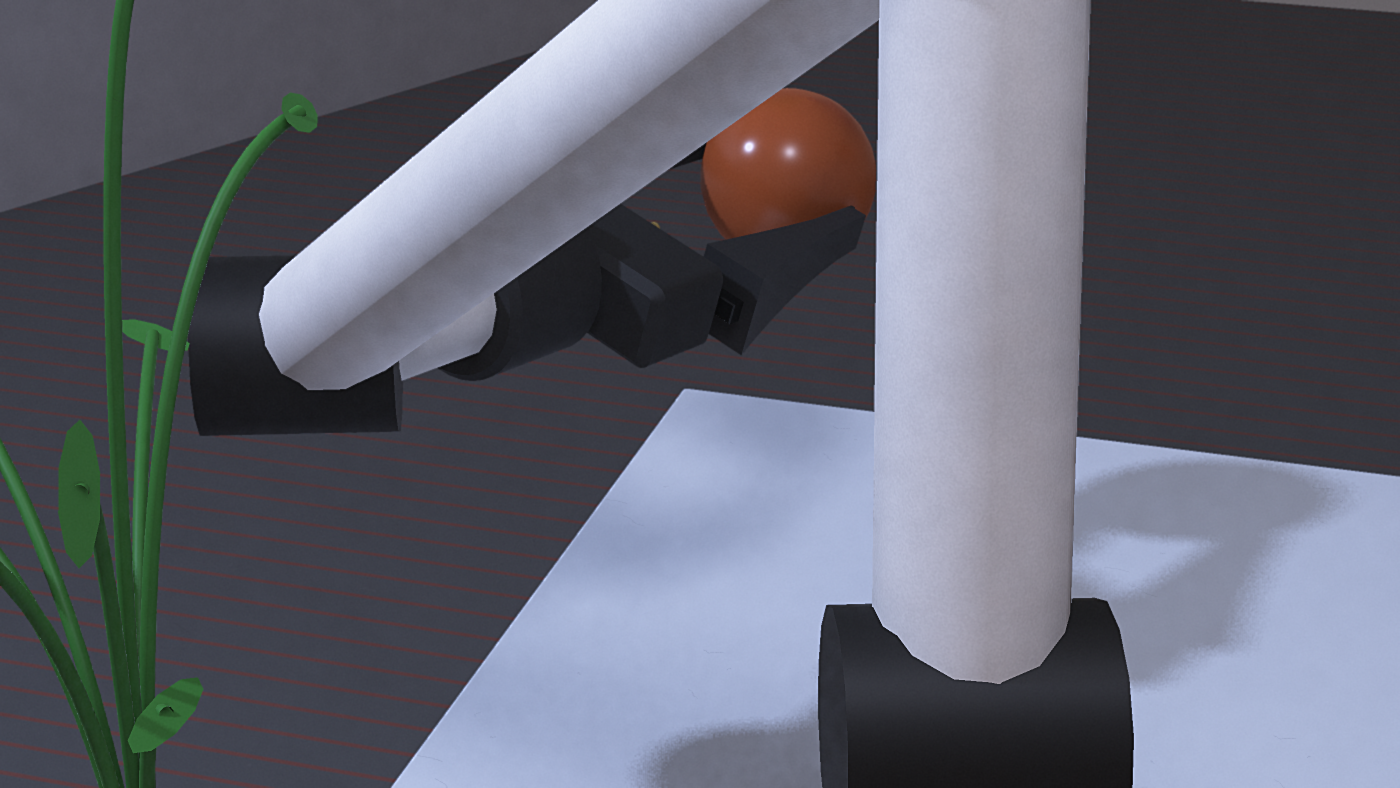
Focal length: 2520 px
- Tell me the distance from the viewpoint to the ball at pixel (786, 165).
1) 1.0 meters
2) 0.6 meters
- 1) 1.0 meters
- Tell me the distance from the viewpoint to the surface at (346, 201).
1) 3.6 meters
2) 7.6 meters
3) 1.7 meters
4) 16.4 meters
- 1) 3.6 meters
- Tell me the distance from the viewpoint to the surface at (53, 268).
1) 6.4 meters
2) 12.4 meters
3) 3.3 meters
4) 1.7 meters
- 3) 3.3 meters
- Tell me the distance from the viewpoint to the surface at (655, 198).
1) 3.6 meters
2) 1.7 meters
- 1) 3.6 meters
